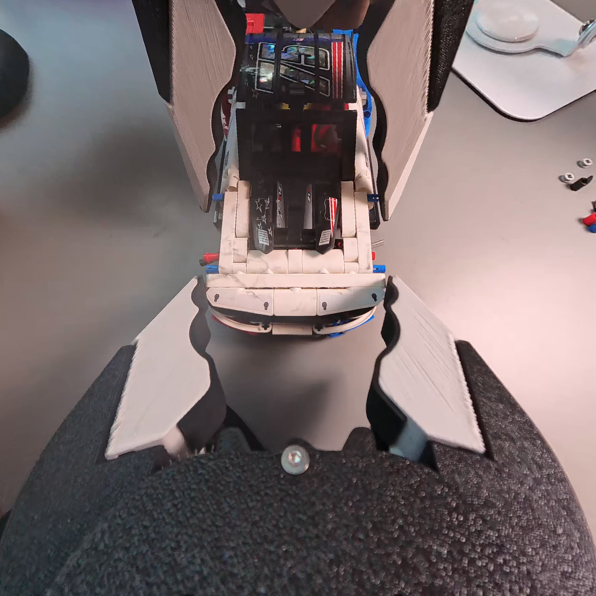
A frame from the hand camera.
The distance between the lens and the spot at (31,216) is 0.203 m.
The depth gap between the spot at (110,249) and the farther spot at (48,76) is 0.056 m.
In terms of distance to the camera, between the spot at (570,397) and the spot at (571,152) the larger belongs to the spot at (571,152).
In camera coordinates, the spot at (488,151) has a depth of 0.226 m.
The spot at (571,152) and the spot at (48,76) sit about 0.506 m from each other.
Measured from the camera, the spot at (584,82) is 0.246 m away.
